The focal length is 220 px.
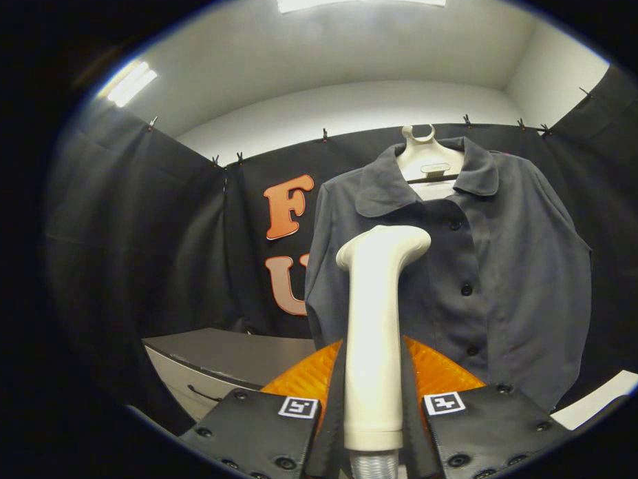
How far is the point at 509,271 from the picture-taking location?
0.205 metres

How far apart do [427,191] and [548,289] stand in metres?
0.248

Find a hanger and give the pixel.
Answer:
[429,162]

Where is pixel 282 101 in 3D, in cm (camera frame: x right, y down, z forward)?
(-40.4, -133.1, 153.1)

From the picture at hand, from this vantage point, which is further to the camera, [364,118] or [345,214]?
[364,118]

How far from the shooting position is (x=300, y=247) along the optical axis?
1010 millimetres

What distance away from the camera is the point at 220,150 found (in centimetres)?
158.6

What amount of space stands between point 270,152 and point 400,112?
908 millimetres

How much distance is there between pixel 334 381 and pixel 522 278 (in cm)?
28.1

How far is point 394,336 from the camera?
0.107 meters

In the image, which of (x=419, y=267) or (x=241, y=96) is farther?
(x=241, y=96)

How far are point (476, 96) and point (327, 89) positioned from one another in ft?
4.075

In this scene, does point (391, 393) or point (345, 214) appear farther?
point (345, 214)

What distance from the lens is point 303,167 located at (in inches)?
43.34

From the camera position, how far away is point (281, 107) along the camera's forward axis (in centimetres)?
151.1

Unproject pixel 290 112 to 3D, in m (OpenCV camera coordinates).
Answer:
(-0.295, -1.118, 1.457)

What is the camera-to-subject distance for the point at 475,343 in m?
0.195

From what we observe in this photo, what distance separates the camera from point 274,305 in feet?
3.397
